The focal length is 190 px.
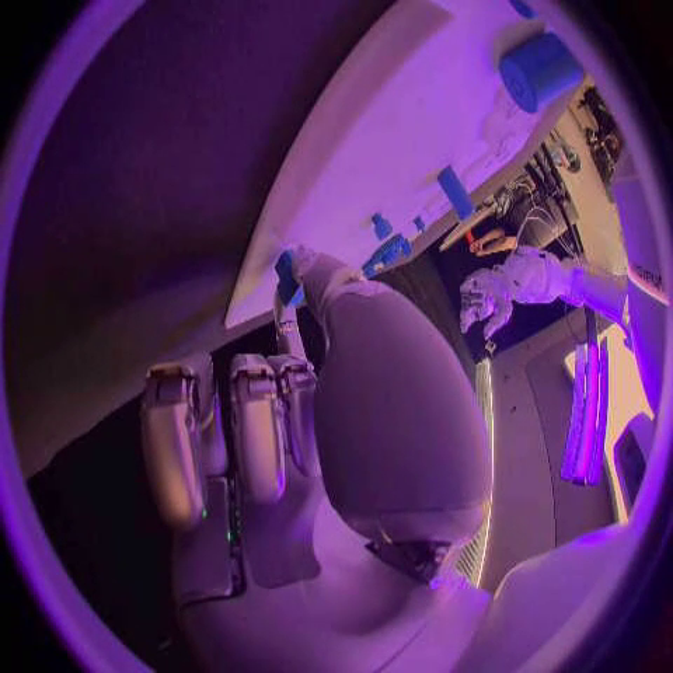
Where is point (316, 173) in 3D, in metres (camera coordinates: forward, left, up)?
(0.069, 0.006, 0.055)

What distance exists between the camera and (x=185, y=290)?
0.099 meters

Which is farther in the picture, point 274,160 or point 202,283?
point 202,283

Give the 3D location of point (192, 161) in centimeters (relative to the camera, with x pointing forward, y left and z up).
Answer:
(4.6, 4.9, 5.0)

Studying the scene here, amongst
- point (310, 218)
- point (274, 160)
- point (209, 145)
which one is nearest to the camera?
point (209, 145)

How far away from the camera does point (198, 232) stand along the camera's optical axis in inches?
2.89

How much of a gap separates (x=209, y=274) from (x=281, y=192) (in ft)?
0.205

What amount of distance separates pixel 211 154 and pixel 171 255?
47 millimetres

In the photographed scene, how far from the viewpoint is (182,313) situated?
114 millimetres

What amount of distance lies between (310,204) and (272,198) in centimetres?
2.0

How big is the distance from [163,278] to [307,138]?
0.092 meters

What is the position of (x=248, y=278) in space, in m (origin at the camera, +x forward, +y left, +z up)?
(0.127, 0.059, 0.033)

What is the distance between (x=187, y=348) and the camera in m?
0.160

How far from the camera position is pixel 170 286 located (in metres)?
0.086

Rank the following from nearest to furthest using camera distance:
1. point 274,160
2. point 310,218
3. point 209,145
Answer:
point 209,145 → point 274,160 → point 310,218

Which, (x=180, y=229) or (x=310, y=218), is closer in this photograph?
(x=180, y=229)

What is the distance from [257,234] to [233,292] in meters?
0.055

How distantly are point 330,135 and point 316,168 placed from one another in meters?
0.013

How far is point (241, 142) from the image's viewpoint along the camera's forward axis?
5.3 centimetres

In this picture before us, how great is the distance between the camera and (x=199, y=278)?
0.327ft

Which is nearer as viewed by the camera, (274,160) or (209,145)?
(209,145)

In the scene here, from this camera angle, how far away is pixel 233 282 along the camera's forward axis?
0.129 meters

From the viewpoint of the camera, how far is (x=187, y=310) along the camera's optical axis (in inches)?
4.54
